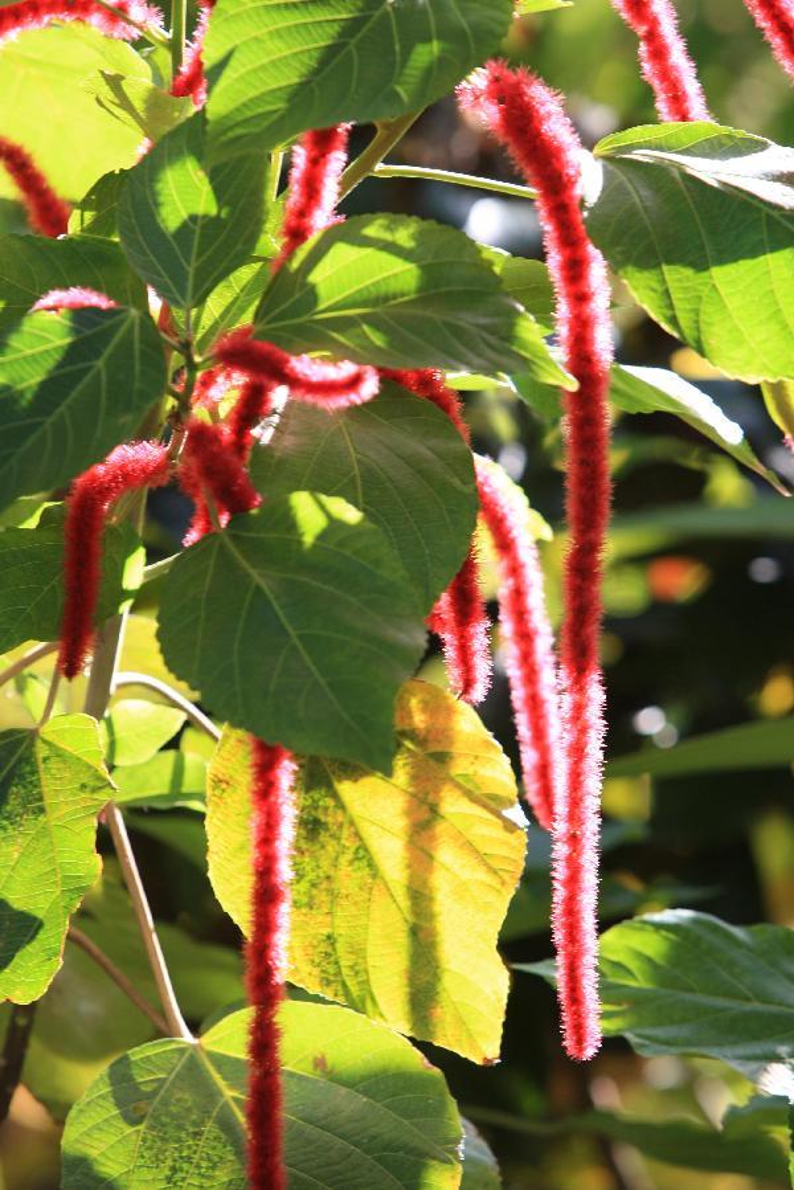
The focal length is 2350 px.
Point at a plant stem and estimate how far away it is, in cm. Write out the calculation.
Position in the image: (121, 830)
Endpoints: (105, 624), (176, 1037)
Apparent size = √((176 − 105)² + (1037 − 624)²) = 419 px
Physical size ≈ 16.8 cm
Distance = focal length × physical size / apparent size = 2350 × 16.8 / 419 = 94.2 cm
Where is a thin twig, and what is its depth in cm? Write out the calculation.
Position in the image: (118, 977)
Endpoints: (69, 927), (168, 1034)
Apparent size = √((168 − 69)² + (1034 − 927)²) = 146 px
Physical size ≈ 6.6 cm
Distance = focal length × physical size / apparent size = 2350 × 6.6 / 146 = 106.2 cm
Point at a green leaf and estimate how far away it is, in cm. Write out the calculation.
Position in the image: (392, 872)
Endpoints: (347, 767), (477, 1060)
Apparent size = √((477 − 347)² + (1060 − 767)²) = 321 px
Physical size ≈ 12.1 cm
Distance = focal length × physical size / apparent size = 2350 × 12.1 / 321 = 88.6 cm
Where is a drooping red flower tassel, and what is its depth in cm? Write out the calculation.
Position in the image: (589, 523)
Endpoints: (533, 78), (589, 1055)
Apparent size = √((589 − 533)² + (1055 − 78)²) = 979 px
Physical size ≈ 32.5 cm
Distance = focal length × physical size / apparent size = 2350 × 32.5 / 979 = 78.0 cm
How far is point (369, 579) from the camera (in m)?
0.770
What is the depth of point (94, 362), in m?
0.767
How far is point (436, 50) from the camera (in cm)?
75.3
